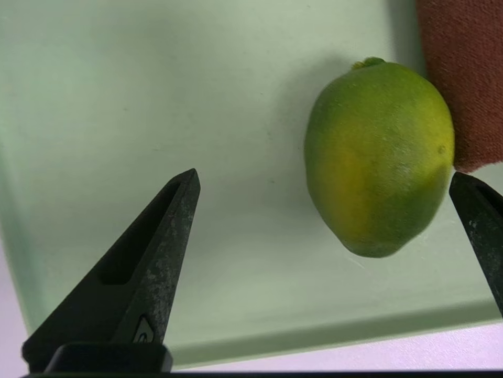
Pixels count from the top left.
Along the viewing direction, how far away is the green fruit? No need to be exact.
5 inches
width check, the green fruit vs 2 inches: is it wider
yes
